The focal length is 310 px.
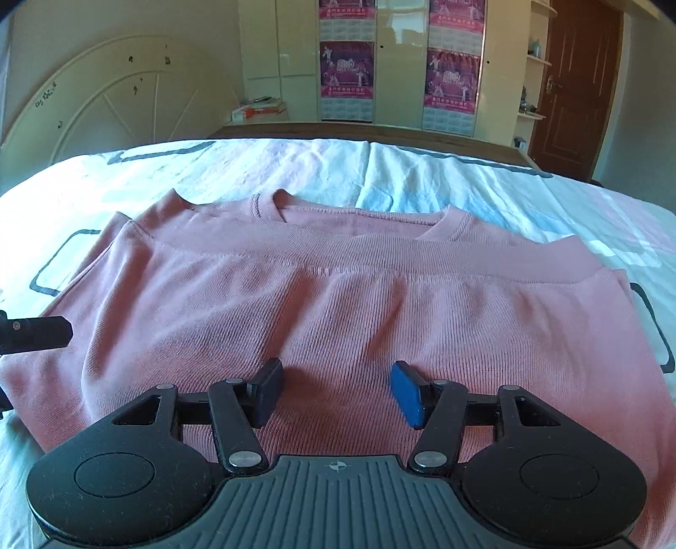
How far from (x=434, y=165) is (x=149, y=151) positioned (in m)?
0.506

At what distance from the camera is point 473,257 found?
23.5cm

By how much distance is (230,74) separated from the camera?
1.773 meters

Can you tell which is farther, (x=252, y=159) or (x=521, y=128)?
(x=521, y=128)

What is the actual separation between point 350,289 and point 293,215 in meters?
0.116

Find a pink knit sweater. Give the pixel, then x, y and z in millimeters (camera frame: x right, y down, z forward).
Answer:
(338, 296), at (0, 2, 197)

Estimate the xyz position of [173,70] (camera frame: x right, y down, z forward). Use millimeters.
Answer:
(-869, -1169, 1189)

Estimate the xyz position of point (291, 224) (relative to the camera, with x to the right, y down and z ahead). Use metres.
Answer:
(-0.041, -0.059, 0.271)

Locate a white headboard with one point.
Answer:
(110, 106)

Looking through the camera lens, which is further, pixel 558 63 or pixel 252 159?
pixel 558 63

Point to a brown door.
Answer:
(575, 85)

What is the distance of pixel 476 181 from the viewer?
343 millimetres

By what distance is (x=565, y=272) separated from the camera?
218mm

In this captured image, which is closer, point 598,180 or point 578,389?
point 578,389

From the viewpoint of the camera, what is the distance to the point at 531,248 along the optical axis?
24.2cm

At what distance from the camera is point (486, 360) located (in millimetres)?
161

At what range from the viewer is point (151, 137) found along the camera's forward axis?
1194 mm

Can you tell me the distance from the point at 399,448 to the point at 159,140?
1.680 m

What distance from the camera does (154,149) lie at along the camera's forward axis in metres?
0.482

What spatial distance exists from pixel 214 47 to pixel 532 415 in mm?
2317
